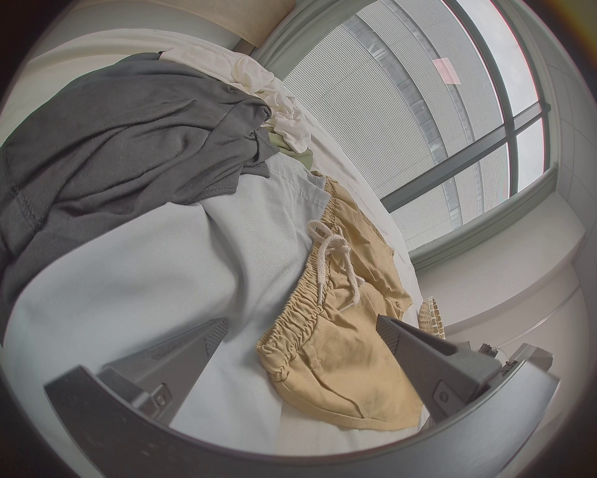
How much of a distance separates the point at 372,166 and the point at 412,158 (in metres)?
0.370

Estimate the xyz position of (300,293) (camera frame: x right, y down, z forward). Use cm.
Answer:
(0.2, 4.4, 12.5)

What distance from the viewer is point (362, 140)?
1051mm

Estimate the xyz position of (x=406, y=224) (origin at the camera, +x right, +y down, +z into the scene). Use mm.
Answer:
(1109, -146, 1437)

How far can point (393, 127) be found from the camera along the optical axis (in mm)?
936

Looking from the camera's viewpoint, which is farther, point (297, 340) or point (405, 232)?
point (405, 232)

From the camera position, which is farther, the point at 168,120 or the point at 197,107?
the point at 197,107

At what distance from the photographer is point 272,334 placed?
0.093m

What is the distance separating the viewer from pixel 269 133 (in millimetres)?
221

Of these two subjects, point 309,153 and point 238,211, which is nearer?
point 238,211

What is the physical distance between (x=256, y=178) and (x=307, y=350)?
0.491 ft

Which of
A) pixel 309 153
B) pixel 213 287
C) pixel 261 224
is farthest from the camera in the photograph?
pixel 309 153

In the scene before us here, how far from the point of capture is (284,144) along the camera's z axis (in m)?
0.237

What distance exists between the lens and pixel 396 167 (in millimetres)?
1169

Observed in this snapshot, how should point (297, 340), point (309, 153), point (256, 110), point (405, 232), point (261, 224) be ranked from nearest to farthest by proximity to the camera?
point (297, 340), point (261, 224), point (256, 110), point (309, 153), point (405, 232)

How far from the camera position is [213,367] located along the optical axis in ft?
0.214

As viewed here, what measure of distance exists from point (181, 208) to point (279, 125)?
23.8 cm

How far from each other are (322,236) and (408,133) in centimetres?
137.9

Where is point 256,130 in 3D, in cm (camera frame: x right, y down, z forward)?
(-4.9, -13.0, 16.8)

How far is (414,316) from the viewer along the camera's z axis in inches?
19.07

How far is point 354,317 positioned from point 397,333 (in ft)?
0.296

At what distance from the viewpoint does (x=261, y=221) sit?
0.124 meters

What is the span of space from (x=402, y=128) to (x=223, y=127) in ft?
4.540
